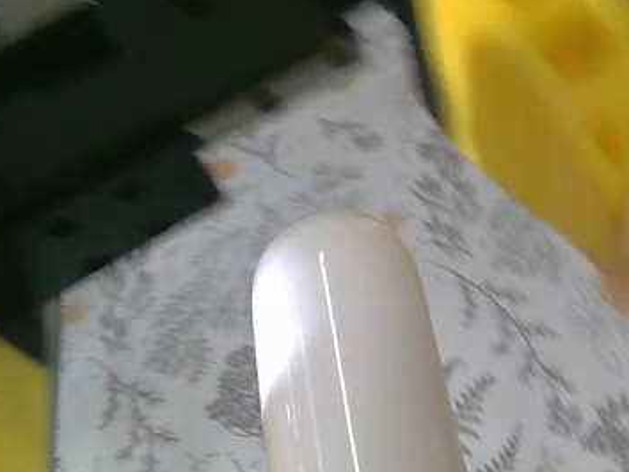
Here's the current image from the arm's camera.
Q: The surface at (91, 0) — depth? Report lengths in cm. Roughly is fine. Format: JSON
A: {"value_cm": 12}
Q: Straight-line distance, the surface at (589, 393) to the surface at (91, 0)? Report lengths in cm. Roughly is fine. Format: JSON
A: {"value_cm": 28}
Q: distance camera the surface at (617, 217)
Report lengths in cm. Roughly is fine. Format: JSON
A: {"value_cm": 9}
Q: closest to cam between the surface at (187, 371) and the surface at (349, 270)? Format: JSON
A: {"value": "surface at (349, 270)"}
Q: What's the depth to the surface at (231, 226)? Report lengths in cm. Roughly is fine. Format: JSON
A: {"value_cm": 45}
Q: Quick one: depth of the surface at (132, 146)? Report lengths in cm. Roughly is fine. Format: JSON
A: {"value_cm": 15}
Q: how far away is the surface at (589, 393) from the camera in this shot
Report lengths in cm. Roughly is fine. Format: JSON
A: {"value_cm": 32}
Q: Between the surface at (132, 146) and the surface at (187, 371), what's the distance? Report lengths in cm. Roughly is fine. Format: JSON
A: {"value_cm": 26}
